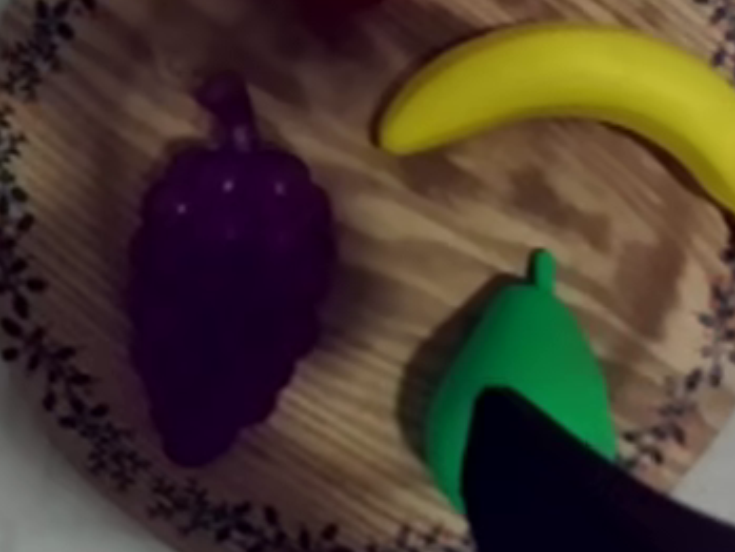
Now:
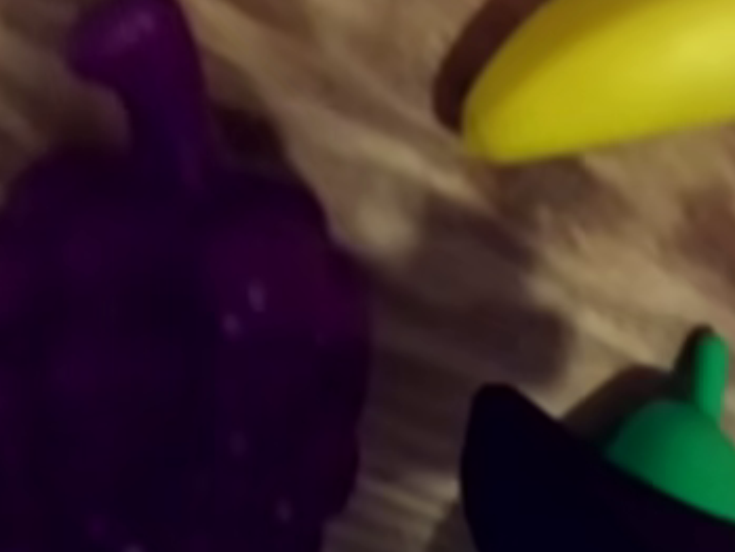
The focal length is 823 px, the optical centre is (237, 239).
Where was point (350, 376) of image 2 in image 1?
[324, 229]
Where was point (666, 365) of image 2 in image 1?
[520, 272]
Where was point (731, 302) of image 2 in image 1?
[555, 234]
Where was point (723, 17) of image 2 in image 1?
[486, 66]
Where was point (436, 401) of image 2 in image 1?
[387, 298]
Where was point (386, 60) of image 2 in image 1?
[344, 115]
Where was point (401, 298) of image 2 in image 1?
[361, 238]
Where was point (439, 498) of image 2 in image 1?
[396, 362]
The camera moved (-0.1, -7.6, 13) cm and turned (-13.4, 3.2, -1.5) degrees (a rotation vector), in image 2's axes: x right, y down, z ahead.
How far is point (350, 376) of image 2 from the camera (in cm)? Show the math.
Match in image 1: (324, 229)
Lens distortion: small
With the camera's turn undone = (324, 229) rotated by (13.4, -3.2, 1.5) degrees = (282, 35)
Parallax in y = 35 - 376 = -341 px
Pixels from centre = 35 - 239 = -204 px
Depth = (focal length · move down - pixels from centre · move ahead) / parallax = (823 · (-7.6) - (-204) · 13) / (-341) = (-6254.8 - (-2652)) / (-341) = -3602.8 / (-341) = 10.6 cm
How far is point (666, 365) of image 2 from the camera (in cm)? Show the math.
Match in image 1: (520, 272)
Lens distortion: too large to triangulate
Depth ≈ 14.7 cm
